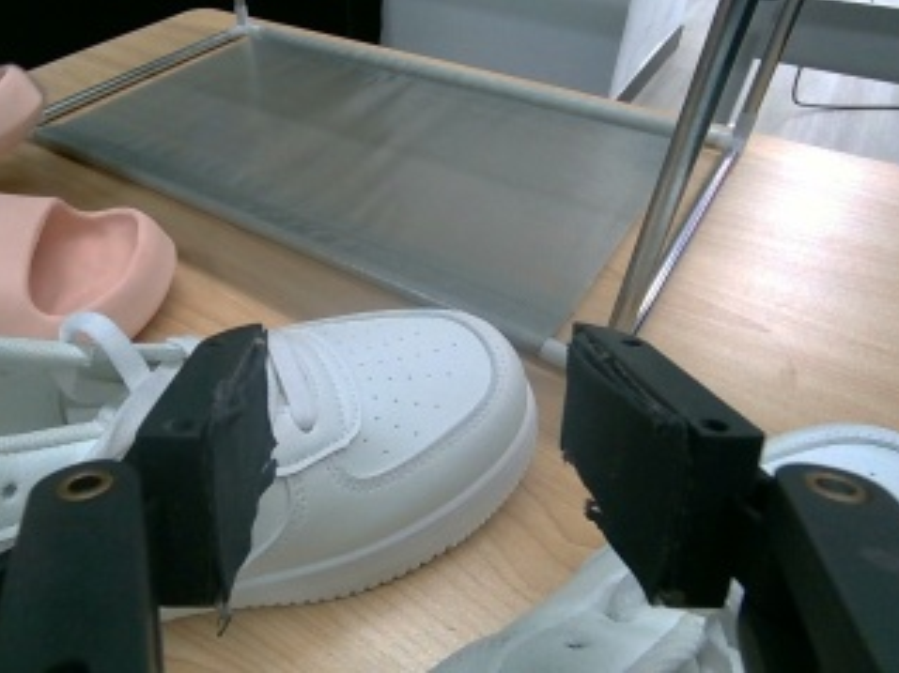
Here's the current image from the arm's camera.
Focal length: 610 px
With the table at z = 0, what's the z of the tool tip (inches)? about 5.4 inches
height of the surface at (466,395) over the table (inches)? about 2.2 inches
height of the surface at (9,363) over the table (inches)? about 3.7 inches
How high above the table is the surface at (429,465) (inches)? about 1.9 inches
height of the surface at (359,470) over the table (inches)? about 2.3 inches
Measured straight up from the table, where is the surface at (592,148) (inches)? about 0.0 inches
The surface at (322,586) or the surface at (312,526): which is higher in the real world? the surface at (312,526)
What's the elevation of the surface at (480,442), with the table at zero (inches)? about 1.8 inches
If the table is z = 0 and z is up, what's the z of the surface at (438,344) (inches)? about 2.3 inches
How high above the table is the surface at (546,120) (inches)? about 0.0 inches
